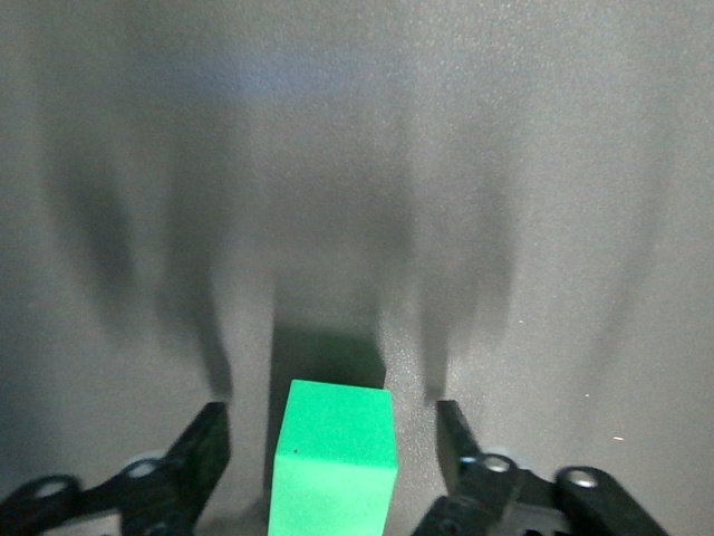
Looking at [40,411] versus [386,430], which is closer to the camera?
[386,430]

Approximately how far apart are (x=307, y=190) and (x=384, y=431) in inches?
3.13

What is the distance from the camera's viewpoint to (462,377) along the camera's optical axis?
16.1cm

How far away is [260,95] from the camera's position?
5.13 inches

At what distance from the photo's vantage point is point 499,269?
147 millimetres

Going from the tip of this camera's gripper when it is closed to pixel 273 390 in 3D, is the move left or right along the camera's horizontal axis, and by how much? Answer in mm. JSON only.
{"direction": "left", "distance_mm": 22}

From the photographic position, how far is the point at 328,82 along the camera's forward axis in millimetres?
129

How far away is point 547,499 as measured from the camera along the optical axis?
4.04 inches

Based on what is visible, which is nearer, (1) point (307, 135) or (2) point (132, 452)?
(1) point (307, 135)

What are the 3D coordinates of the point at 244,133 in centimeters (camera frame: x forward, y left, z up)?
(13.4, 3.6, 4.3)

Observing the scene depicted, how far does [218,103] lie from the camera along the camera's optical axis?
0.430 feet

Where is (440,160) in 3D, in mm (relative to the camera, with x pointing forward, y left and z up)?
(136, -25, 35)

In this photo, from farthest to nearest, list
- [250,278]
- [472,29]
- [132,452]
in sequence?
[132,452] > [250,278] > [472,29]

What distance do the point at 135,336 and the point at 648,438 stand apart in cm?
20.0

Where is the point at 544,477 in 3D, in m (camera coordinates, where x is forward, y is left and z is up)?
(0.175, -0.075, -0.083)

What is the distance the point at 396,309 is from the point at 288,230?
46mm

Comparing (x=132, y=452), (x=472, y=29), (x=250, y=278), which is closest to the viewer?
(x=472, y=29)

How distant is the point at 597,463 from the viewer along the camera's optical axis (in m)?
0.173

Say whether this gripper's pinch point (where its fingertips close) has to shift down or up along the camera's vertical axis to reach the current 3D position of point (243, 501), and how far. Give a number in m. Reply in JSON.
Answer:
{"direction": "down", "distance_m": 0.035}

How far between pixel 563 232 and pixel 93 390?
18.1cm

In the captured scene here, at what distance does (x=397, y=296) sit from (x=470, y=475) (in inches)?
2.46

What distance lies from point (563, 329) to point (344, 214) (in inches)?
3.49

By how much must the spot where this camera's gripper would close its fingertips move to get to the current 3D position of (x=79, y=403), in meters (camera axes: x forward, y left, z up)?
(0.002, 0.099, 0.011)

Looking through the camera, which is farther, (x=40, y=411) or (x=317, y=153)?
(x=40, y=411)

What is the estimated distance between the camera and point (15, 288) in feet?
0.496

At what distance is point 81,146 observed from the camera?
136mm

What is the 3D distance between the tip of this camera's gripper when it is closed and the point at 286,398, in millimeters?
23
